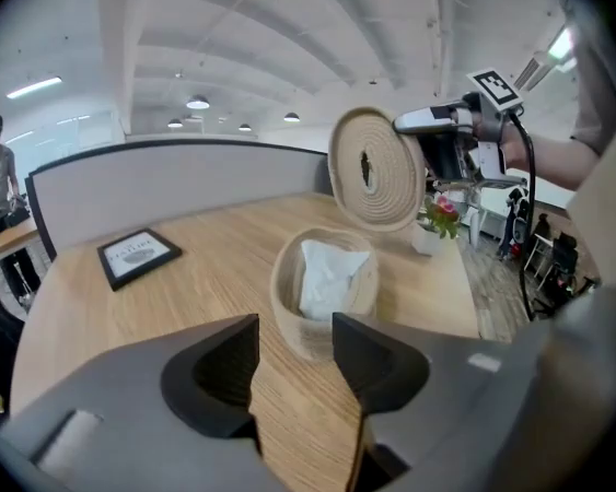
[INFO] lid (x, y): (373, 171)
